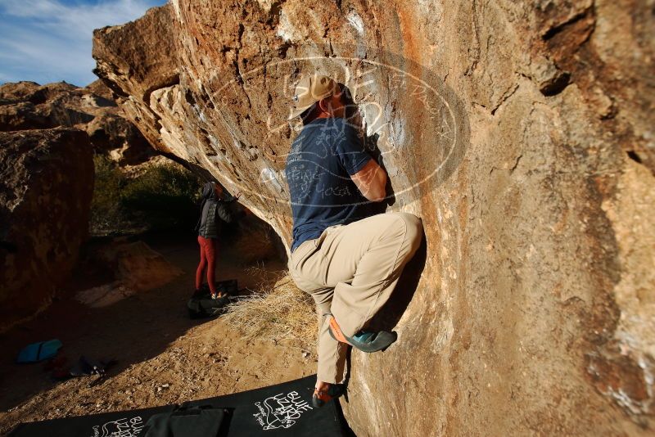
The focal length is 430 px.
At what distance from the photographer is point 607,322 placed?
1.11 meters

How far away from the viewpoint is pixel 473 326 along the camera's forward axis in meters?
1.62

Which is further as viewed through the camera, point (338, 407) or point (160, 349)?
point (160, 349)

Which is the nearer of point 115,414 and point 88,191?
point 115,414

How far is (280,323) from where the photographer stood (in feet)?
14.5

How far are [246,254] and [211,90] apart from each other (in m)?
4.11

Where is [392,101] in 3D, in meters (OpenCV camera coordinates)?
(0.32, -0.58, 2.11)

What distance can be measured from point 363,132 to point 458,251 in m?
0.92

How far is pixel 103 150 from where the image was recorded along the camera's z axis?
10.2 metres

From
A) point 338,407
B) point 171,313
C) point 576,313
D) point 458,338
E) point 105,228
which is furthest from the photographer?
point 105,228

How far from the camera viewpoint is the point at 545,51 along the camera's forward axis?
1194 millimetres

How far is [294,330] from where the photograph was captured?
14.1 feet

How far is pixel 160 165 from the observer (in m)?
9.73

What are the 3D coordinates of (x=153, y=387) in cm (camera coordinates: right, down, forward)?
(-152, 147, 371)

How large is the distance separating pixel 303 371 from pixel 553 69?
326 cm

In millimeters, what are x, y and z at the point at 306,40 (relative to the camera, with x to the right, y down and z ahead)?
(-124, -1058, 2531)

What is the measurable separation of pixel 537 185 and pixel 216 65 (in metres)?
2.45

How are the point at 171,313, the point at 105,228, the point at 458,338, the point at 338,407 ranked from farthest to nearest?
the point at 105,228, the point at 171,313, the point at 338,407, the point at 458,338

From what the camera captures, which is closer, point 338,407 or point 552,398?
point 552,398

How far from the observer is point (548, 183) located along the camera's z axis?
128 centimetres

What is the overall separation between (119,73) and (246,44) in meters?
2.25

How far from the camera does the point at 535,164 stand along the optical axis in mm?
1319

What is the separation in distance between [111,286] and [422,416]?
17.2 ft
